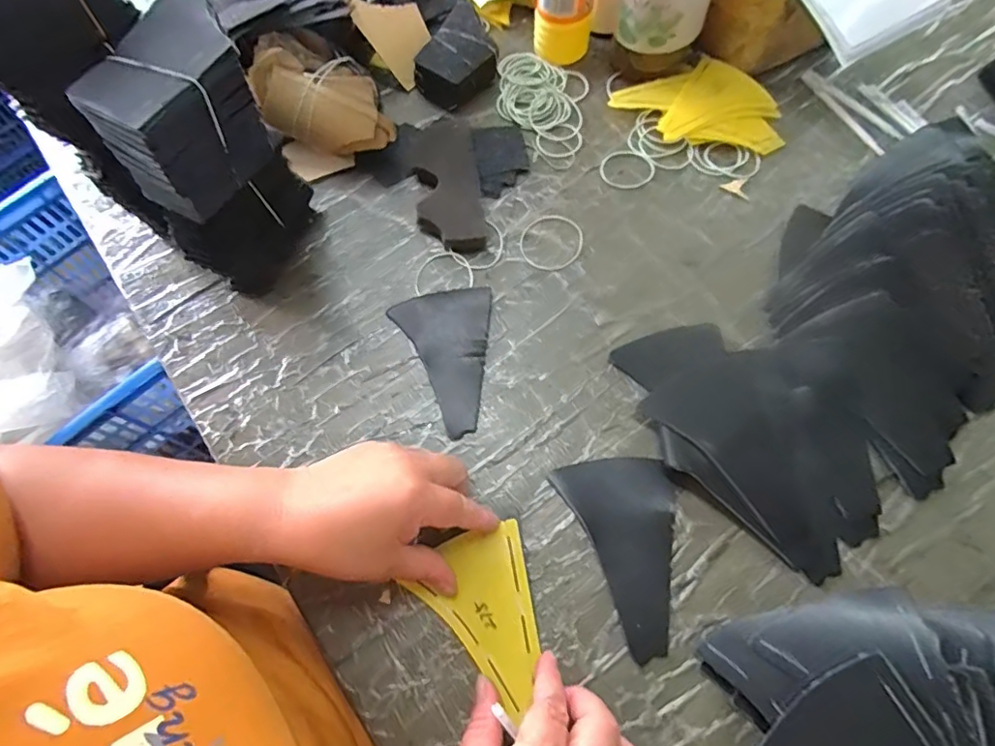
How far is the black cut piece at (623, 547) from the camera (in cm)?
36.2
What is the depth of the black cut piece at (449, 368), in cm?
43.5
